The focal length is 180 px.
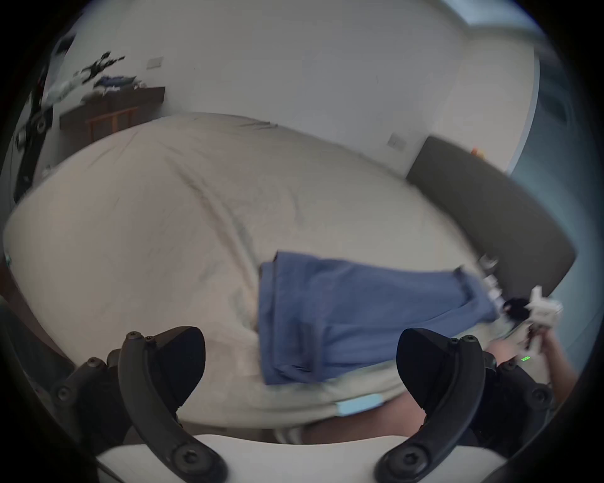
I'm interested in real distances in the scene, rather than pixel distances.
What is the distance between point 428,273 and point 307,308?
32.4 cm

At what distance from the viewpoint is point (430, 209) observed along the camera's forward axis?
873 millimetres

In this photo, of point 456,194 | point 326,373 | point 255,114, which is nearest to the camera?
point 326,373

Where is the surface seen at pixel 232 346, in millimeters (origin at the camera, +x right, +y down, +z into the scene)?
(-67, 101, 145)

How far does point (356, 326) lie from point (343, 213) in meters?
0.27

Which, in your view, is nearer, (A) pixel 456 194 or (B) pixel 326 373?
(B) pixel 326 373

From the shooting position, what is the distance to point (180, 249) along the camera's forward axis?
19.6 centimetres

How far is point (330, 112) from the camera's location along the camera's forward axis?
1.10m

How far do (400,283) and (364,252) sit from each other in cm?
9.0

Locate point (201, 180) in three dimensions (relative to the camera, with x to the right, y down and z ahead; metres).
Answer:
(-0.210, -0.129, 0.323)

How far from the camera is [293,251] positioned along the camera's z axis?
266 mm

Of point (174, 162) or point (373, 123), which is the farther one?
point (373, 123)

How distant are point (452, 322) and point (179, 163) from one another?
2.315 ft

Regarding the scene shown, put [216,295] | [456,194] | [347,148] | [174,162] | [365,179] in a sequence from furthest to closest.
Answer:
[347,148] > [456,194] > [365,179] > [174,162] > [216,295]

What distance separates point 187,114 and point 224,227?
48.97 inches

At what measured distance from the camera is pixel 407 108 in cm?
102.1

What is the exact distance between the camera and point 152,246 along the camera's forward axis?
0.18m

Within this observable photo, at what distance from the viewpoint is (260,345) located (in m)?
0.15

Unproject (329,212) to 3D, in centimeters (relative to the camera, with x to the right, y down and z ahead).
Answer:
(5.9, -6.6, 39.0)

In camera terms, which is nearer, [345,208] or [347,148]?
[345,208]

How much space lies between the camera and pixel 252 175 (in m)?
0.40

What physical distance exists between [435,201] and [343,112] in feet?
3.12

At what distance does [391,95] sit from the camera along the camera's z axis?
966 mm
